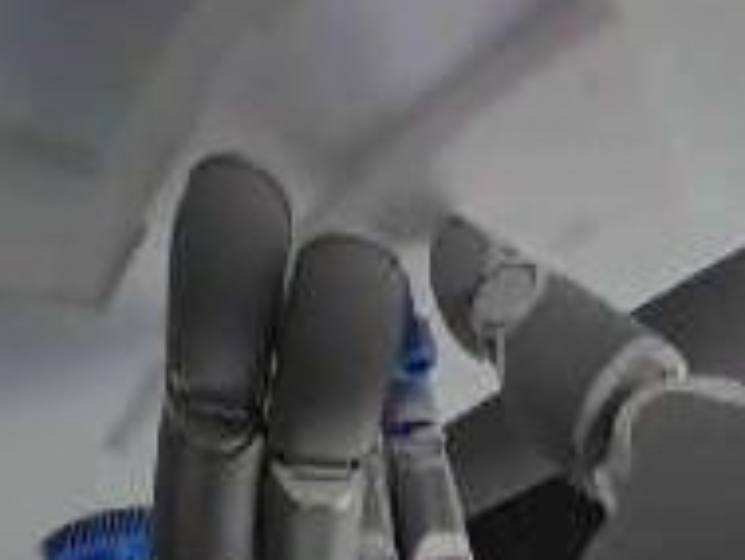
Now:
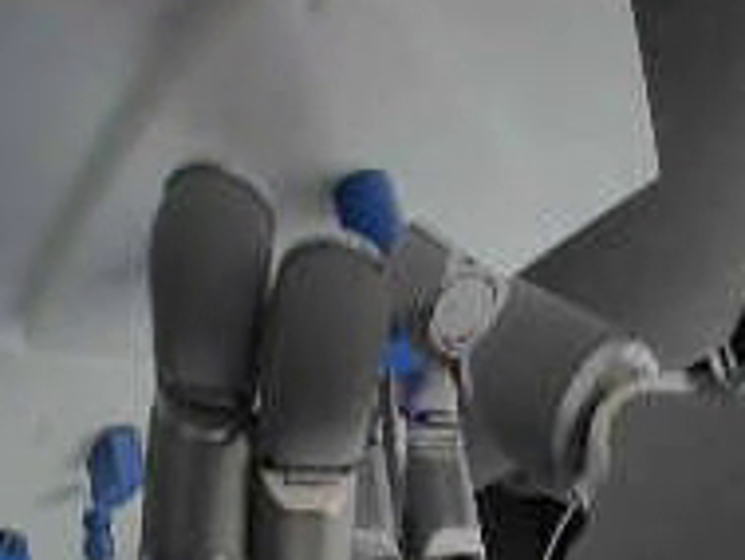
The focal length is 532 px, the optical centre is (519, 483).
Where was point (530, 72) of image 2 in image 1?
[726, 128]
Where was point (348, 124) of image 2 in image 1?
[565, 169]
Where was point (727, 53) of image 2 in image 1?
out of view
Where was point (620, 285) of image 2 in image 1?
[738, 301]
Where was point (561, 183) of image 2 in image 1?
[724, 217]
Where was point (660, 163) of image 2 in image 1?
out of view
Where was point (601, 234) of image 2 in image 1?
[742, 256]
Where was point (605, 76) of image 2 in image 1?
out of view
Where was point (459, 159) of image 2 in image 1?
[647, 199]
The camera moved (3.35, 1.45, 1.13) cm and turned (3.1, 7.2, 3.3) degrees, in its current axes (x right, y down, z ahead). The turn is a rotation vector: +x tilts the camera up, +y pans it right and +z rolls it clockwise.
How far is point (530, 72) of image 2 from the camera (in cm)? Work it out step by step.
In image 1: (726, 128)
Lens distortion: too large to triangulate
Depth ≈ 12.8 cm
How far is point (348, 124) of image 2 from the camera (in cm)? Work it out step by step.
In image 1: (565, 169)
Lens distortion: too large to triangulate
Depth ≈ 11.4 cm
